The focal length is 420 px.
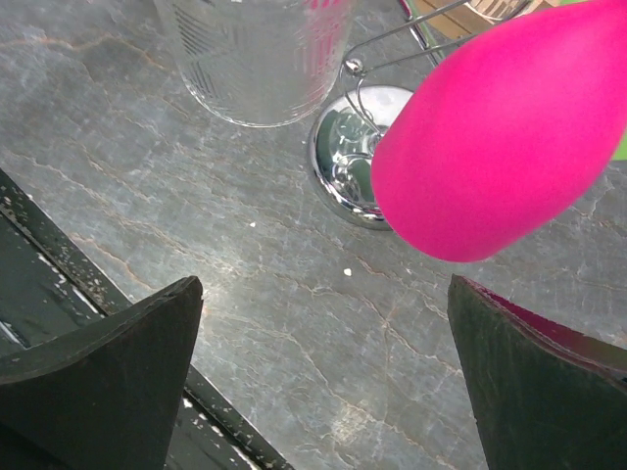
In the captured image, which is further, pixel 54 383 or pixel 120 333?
pixel 120 333

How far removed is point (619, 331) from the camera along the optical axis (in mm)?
364

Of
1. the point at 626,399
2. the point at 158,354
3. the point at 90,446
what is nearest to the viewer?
the point at 626,399

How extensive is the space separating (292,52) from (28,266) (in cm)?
36.5

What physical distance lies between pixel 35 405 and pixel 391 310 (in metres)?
0.33

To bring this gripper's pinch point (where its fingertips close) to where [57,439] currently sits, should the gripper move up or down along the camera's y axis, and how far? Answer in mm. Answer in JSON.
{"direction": "down", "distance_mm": 17}

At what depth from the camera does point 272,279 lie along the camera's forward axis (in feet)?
1.25

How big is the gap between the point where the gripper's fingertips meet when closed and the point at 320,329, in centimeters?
22.9

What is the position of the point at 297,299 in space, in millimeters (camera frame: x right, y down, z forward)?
(-14, 57, 376)

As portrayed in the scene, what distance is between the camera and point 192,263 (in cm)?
38.7

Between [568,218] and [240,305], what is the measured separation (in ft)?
1.04

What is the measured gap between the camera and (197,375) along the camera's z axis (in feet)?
1.19

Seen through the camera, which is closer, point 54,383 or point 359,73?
point 54,383

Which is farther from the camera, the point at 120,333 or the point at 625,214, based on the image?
the point at 625,214

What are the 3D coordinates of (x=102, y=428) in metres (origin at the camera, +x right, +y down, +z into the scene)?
(-0.042, 0.039, 0.086)

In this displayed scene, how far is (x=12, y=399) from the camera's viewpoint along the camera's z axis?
0.06 meters

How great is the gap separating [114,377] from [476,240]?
140 millimetres

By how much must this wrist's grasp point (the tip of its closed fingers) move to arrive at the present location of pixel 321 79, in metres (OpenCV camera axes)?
(0.000, -0.077, 0.012)

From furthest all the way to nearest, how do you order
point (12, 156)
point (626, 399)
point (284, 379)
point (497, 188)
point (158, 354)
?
point (12, 156)
point (284, 379)
point (497, 188)
point (158, 354)
point (626, 399)

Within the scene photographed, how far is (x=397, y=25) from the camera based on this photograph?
0.46 m

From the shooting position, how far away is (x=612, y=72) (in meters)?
0.12

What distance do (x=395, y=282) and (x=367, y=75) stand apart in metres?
0.22

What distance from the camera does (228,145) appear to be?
419mm

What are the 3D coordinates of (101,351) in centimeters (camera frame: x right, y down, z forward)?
(-4.3, 2.3, 8.6)

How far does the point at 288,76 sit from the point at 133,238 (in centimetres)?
30.0

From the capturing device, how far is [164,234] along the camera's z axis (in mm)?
395

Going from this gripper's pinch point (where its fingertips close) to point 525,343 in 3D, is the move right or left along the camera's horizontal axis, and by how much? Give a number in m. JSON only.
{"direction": "right", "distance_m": 0.042}
